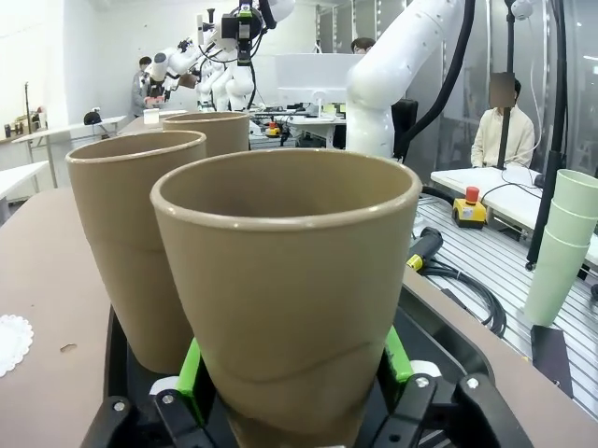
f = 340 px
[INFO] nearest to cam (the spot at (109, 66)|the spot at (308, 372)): The spot at (308, 372)
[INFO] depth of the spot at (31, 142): 2639 mm
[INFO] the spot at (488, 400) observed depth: 76 mm
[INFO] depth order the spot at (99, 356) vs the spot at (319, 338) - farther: The spot at (99, 356)
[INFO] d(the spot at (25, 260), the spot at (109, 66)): 5029 mm
